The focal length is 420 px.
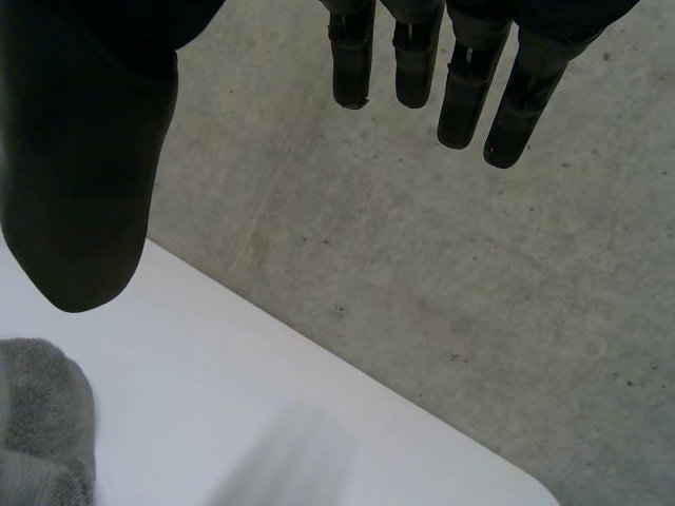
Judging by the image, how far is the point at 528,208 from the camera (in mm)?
619

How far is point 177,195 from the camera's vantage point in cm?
77.2

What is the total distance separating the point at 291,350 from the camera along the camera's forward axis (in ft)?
2.205

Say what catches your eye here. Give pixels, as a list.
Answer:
- towel [42,432]

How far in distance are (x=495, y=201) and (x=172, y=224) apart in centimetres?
57.1

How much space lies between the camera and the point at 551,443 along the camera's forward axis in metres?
0.655

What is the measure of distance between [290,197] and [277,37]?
26.6 centimetres

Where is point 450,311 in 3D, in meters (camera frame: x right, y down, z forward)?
(0.188, 0.100, 0.668)

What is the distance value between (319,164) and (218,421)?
1.372 feet

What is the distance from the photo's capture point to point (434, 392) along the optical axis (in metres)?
0.692

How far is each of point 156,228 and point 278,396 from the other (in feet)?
1.402

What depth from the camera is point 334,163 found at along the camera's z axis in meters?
0.688

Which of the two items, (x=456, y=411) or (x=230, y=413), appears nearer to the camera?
(x=230, y=413)

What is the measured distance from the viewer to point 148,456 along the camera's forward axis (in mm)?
392

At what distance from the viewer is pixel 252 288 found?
754 millimetres

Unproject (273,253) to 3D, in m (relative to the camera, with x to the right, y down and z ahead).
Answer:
(-0.106, 0.007, 0.735)

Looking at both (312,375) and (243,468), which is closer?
(243,468)
